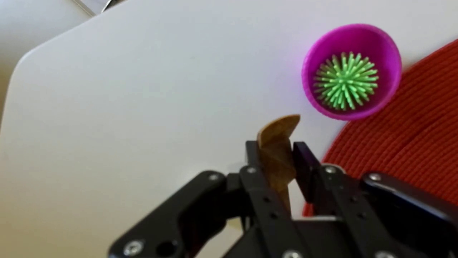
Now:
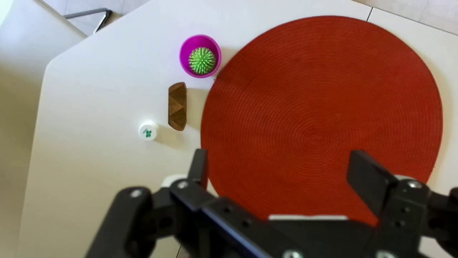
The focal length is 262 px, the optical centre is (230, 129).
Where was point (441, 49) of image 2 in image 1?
out of view
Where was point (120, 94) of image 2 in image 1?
[155, 129]
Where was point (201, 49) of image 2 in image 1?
[353, 58]
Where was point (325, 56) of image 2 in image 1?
out of view
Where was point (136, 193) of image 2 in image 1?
on the gripper
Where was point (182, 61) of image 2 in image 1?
[309, 81]
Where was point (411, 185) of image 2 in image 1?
on the gripper
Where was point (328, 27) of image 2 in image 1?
out of view
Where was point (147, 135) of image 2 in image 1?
hidden
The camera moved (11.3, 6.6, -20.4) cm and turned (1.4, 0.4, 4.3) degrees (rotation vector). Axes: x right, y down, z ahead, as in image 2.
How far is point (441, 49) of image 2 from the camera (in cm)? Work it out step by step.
Match in image 1: out of view, so can't triangulate
Depth ≈ 37.8 cm
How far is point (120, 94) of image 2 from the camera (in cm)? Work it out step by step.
Match in image 1: (155, 129)
Lens distortion: small
Corrected for the turn = (155, 129) rotated by (-1.4, -0.4, -4.3) degrees = (153, 141)
Disparity in y = 141 - 94 = 47 px
Pixels from centre = 141 - 129 = 12 px
Depth = (focal length · move down - pixels from centre · move ahead) / disparity = (262 · 6.6 - 12 · (-20.4)) / 47 = (1729.2 - (-244.8)) / 47 = 1974 / 47 = 42.0 cm
